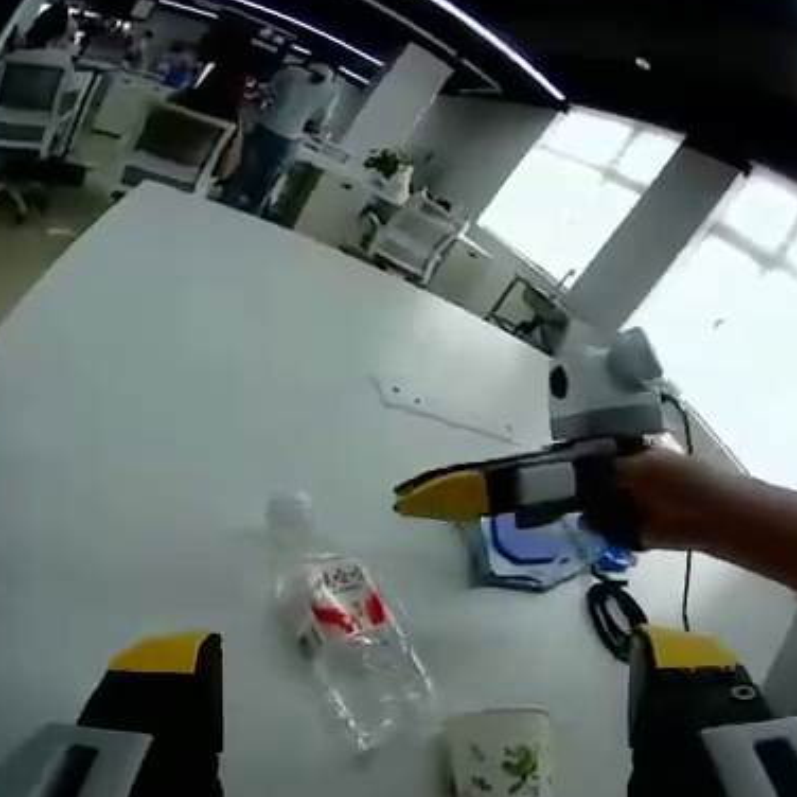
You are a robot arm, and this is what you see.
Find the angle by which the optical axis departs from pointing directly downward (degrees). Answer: 65
